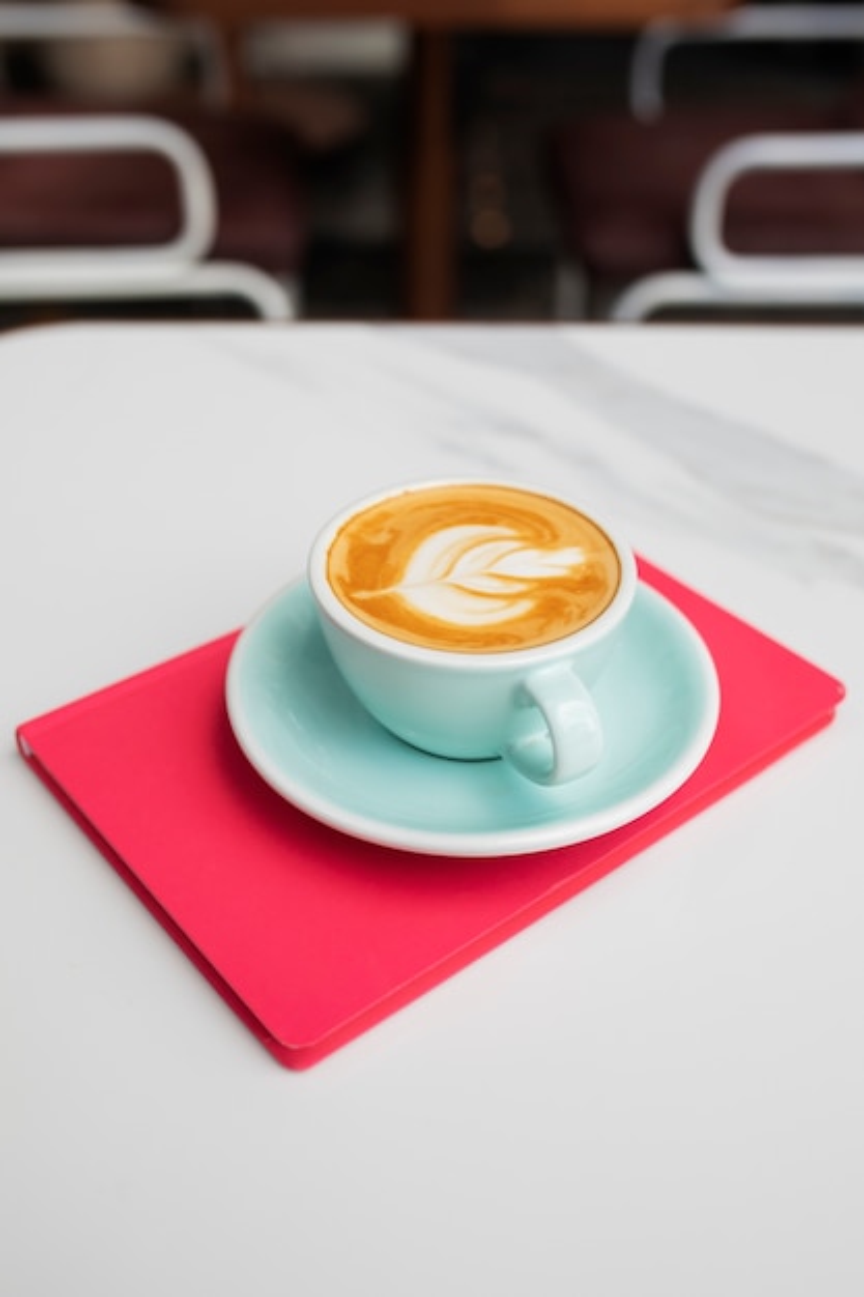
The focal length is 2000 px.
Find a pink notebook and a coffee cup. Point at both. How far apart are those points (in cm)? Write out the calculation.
Pink notebook: pixel (324, 881), depth ≈ 56.1 cm
Coffee cup: pixel (475, 620), depth ≈ 58.7 cm
Offset in the image plane ≈ 8.5 cm
Depth offset = 58.7 - 56.1 = 2.6 cm
Straight-line distance = sqrt(offset in the image plane^2 + depth offset^2) = sqrt(8.5^2 + 2.6^2) = 8.9 cm
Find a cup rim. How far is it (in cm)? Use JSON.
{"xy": [461, 655], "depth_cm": 55.8}
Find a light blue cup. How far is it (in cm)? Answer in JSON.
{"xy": [479, 682], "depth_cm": 55.5}
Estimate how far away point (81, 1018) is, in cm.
53.9
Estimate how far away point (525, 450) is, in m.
0.792
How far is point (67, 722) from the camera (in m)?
0.617
